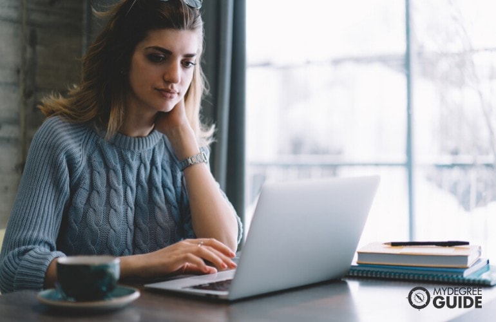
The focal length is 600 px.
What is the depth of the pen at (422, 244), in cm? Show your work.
Edges: (384, 243), (470, 243)
True span across the view ≈ 17.2 cm
Span in pixels = 470 − 384 = 86 px
Depth = focal length × true span ÷ span in pixels = 600 × 17.2 ÷ 86 = 120.0 cm
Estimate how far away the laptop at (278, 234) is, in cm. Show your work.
Edges: (146, 286), (360, 240)
True span across the view ≈ 37.1 cm
Span in pixels = √((360 − 146)² + (286 − 240)²) = 219 px
Depth = focal length × true span ÷ span in pixels = 600 × 37.1 ÷ 219 = 101.6 cm
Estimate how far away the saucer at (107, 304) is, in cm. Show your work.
Edges: (39, 302), (140, 296)
True span across the view ≈ 14.3 cm
Span in pixels = √((140 − 39)² + (302 − 296)²) = 101 px
Depth = focal length × true span ÷ span in pixels = 600 × 14.3 ÷ 101 = 85.0 cm
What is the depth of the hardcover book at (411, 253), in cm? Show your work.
Edges: (357, 254), (481, 256)
True span across the view ≈ 23.5 cm
Span in pixels = √((481 − 357)² + (256 − 254)²) = 124 px
Depth = focal length × true span ÷ span in pixels = 600 × 23.5 ÷ 124 = 113.7 cm
